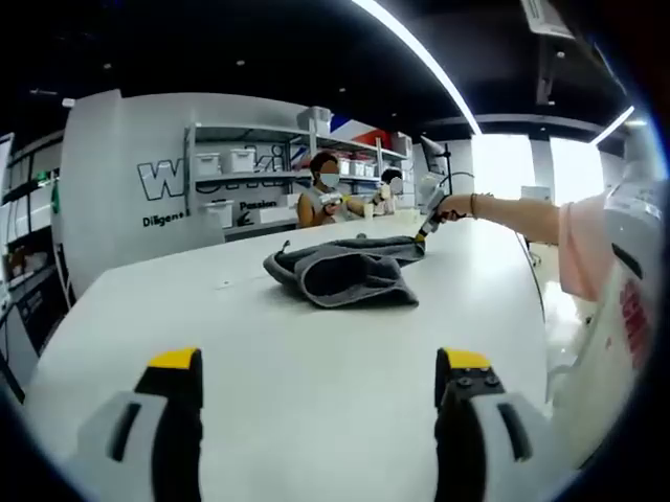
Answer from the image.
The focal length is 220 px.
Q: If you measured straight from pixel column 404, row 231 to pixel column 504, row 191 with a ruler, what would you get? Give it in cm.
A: 536.1
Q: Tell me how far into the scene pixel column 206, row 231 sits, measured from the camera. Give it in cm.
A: 202.4
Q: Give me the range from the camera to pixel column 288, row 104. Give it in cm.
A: 295.0
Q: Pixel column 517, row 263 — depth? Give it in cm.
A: 47.8
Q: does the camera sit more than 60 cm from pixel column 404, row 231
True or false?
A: True
